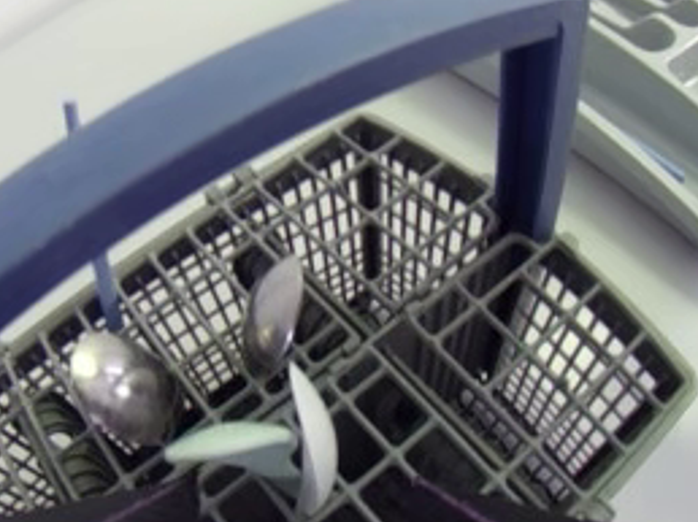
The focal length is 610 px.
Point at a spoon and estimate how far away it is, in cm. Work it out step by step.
Pixel: (117, 377)
Edges: (98, 428), (145, 349)
Apparent size = sqrt((145 - 98)**2 + (428 - 349)**2) = 92 px
True size ~ 2.3 cm
Depth = focal length * true size / apparent size = 610 * 2.3 / 92 = 15.2 cm
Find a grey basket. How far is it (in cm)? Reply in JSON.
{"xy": [407, 336], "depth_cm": 16.4}
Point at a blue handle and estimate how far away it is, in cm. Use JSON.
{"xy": [377, 41], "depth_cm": 7.8}
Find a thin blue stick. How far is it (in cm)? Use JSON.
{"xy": [106, 282], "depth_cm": 17.6}
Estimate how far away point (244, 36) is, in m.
0.45
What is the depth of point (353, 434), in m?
0.16
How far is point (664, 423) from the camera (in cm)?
14.2
